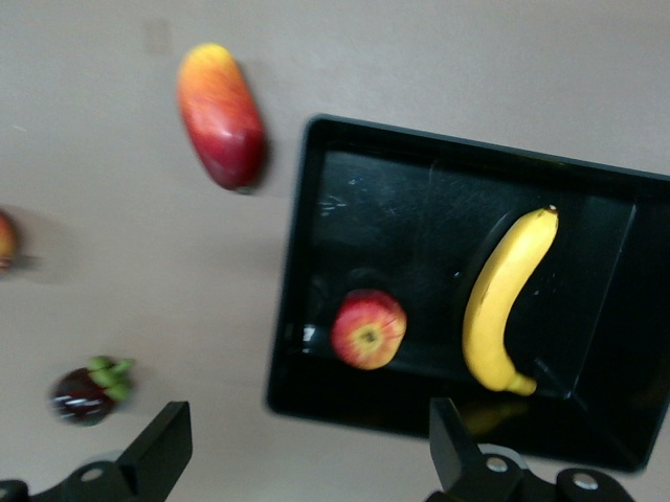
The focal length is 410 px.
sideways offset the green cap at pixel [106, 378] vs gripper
left by 8.9 in

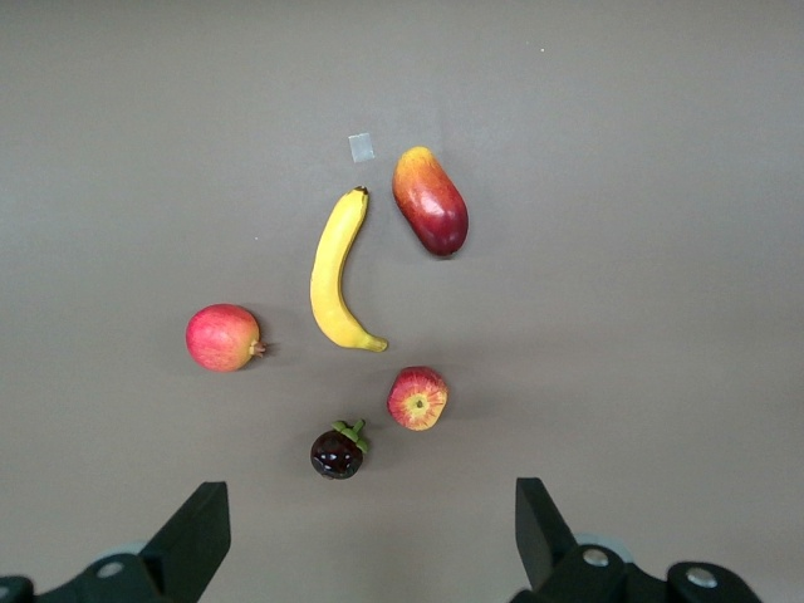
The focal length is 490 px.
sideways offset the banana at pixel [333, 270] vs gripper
left by 2.8 in

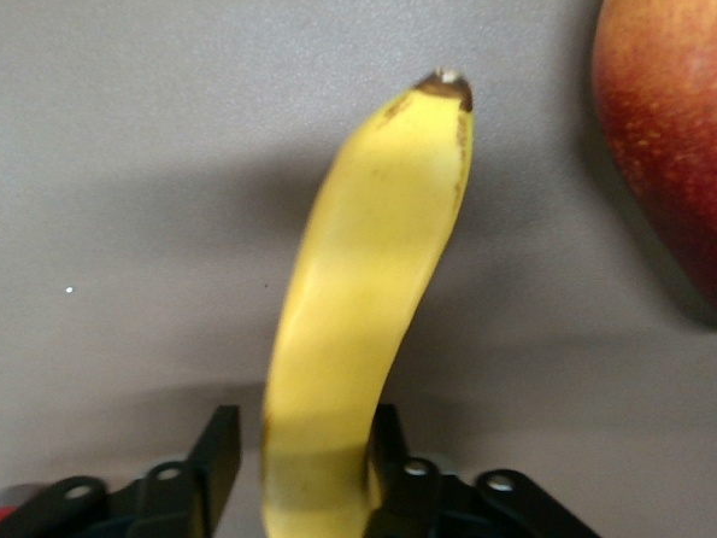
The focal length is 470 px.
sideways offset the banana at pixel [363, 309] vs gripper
right by 0.7 in

